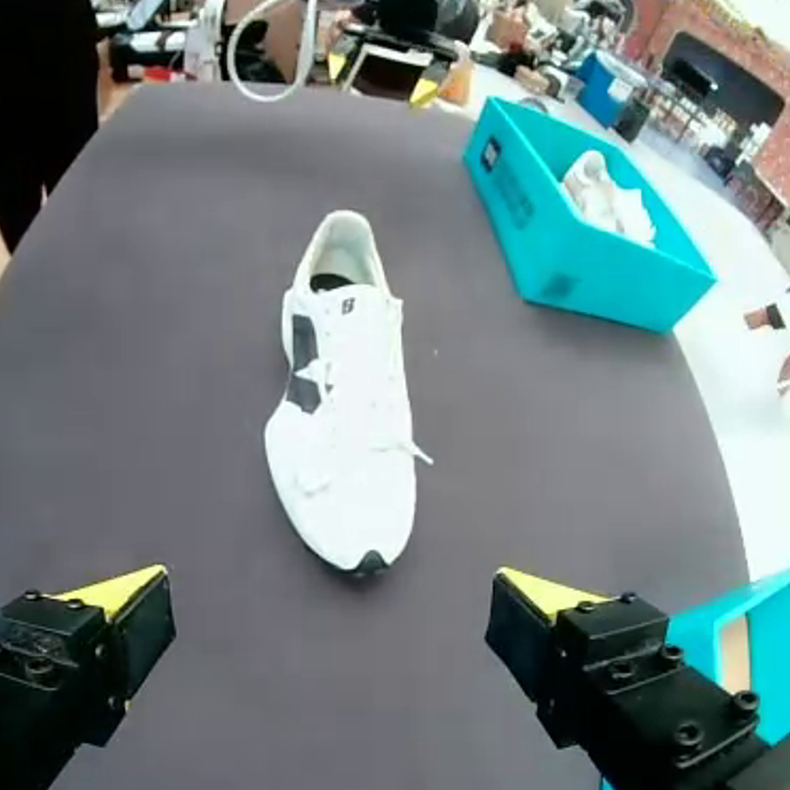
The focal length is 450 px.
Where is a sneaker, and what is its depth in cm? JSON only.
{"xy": [340, 453], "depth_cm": 30.6}
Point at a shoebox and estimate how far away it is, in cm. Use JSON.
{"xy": [568, 264], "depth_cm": 45.9}
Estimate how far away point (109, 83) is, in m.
2.12
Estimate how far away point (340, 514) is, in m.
0.29
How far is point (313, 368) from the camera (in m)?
0.33
